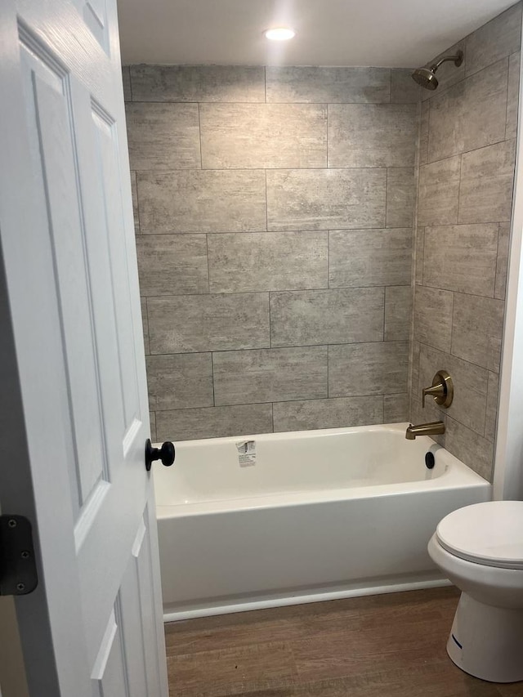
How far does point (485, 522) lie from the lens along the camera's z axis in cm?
193

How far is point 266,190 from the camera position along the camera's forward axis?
8.85ft

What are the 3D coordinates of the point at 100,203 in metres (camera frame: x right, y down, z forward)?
(-0.29, -0.27, 0.95)

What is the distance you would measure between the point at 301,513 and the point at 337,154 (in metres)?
1.80

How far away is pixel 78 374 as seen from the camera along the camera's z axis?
781 millimetres

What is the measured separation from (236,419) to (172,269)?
90 cm

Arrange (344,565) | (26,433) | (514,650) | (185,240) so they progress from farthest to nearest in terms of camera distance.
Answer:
(185,240) > (344,565) > (514,650) > (26,433)

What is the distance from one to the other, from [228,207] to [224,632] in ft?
6.48

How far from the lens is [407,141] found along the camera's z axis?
2756 mm

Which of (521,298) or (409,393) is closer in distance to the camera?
(521,298)

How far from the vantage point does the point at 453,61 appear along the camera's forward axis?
234 cm

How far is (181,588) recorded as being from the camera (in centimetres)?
220

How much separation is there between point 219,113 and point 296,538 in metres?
2.05

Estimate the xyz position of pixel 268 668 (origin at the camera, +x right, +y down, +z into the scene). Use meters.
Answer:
(0.03, 1.20, 1.94)

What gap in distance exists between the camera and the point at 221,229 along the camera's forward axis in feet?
8.85

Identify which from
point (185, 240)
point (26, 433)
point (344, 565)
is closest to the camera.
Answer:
point (26, 433)

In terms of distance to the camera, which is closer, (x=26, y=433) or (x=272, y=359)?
(x=26, y=433)

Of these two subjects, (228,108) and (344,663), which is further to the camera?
(228,108)

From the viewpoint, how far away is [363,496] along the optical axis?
225cm

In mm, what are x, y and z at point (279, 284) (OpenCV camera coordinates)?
(95, -343, 2797)

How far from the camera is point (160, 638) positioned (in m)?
1.43

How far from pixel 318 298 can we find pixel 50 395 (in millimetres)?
2323

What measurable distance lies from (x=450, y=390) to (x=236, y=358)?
44.0 inches
